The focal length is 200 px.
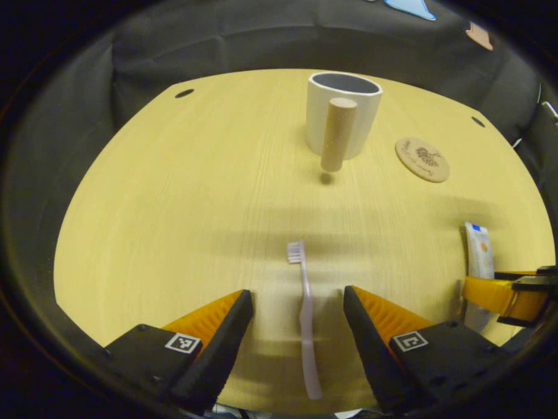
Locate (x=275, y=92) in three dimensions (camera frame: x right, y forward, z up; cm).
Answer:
(-1.1, 33.4, 27.2)

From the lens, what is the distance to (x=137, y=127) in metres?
0.328

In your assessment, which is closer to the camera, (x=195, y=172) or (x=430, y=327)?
(x=430, y=327)

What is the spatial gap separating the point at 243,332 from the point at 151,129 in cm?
41.9

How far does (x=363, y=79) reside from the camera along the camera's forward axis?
16.5 cm

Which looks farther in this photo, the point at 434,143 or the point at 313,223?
the point at 434,143

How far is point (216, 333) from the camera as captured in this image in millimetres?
79

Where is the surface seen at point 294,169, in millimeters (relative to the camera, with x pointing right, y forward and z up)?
(18, 222, 52)

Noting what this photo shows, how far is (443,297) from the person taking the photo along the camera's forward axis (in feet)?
0.413

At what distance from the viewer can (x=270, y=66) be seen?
461 millimetres

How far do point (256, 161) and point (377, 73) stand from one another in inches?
21.77

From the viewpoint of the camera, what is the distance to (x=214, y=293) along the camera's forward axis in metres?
0.154

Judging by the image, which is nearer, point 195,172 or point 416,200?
point 416,200

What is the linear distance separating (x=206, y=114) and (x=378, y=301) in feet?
1.296

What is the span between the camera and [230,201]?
0.205 meters

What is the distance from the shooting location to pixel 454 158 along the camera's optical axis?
21.9cm

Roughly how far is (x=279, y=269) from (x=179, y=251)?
10.5 centimetres
